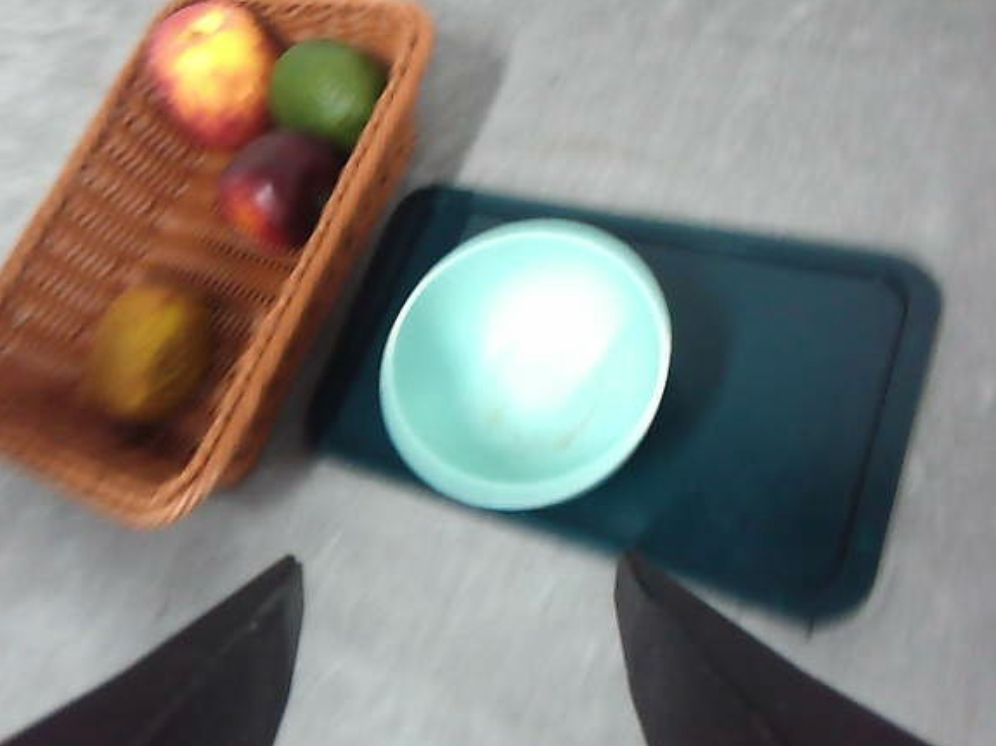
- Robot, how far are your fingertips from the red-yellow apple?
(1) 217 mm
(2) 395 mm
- 2
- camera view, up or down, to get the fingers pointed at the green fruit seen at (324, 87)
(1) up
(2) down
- 1
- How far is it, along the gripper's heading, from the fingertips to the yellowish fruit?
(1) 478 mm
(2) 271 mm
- 2
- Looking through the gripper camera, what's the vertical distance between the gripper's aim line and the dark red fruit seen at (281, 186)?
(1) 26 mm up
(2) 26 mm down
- 1
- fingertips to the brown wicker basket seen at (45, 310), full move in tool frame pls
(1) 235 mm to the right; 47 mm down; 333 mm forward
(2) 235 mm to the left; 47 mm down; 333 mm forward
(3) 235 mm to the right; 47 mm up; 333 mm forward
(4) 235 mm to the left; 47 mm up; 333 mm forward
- 2
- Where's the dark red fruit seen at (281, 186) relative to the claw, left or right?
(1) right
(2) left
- 2
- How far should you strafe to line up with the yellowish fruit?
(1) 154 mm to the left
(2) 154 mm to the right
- 1
